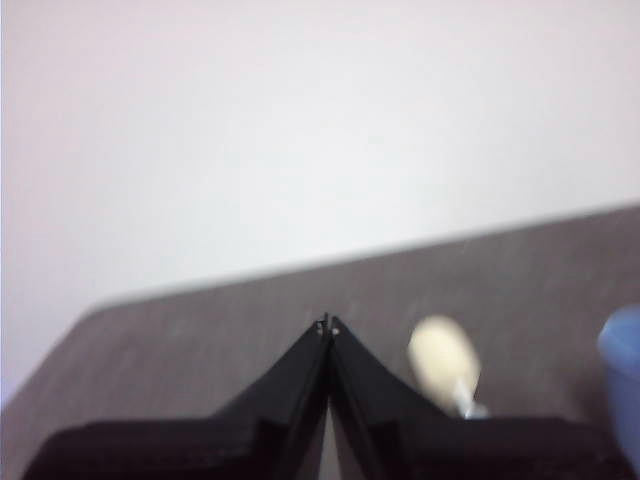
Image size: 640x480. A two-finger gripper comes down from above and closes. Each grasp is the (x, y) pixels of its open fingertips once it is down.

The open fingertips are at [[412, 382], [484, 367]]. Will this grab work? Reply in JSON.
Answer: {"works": true}

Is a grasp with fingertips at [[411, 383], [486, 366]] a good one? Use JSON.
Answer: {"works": true}

